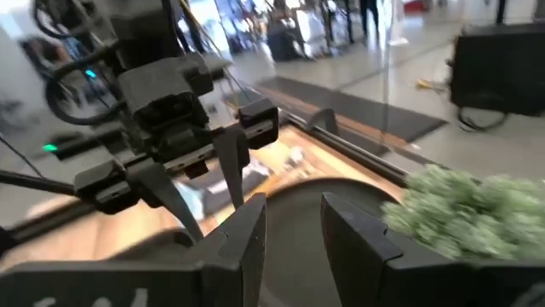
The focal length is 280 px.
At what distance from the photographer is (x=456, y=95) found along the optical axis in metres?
2.08

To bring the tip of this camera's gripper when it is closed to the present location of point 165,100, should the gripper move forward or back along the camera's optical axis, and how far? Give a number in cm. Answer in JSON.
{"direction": "forward", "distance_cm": 10.8}

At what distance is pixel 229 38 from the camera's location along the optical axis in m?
4.64

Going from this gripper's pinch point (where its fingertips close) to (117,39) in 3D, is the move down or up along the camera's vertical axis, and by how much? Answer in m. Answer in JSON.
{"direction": "up", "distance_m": 0.114}

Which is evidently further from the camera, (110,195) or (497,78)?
(497,78)

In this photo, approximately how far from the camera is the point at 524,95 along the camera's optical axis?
68.98 inches

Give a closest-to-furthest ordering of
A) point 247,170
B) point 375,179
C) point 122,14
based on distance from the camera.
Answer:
point 122,14
point 375,179
point 247,170

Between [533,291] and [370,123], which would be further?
[370,123]

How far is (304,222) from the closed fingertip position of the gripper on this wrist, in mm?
354

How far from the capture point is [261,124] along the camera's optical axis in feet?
0.90

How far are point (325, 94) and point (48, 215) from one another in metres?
2.83

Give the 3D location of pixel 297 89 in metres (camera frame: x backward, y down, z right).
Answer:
(-3.444, -0.811, 0.344)

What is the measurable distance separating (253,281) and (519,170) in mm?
1937

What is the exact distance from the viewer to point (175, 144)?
0.25 m

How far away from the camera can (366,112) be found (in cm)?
247.5

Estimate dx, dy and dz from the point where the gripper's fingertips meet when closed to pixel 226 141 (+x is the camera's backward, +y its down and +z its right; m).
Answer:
(-0.149, -0.031, -0.051)

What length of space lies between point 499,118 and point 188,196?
7.220 ft

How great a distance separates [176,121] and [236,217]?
0.19 metres

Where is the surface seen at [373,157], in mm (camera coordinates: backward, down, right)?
(-525, 4, 197)

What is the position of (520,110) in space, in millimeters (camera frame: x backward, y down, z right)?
(-1802, -294, 1656)

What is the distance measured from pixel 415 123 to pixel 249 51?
3381mm

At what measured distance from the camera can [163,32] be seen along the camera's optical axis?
237mm

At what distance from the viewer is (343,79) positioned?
334.1 cm

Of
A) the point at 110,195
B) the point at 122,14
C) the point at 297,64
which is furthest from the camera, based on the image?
the point at 297,64

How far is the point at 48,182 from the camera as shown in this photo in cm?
58.0

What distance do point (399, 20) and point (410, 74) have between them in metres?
1.50
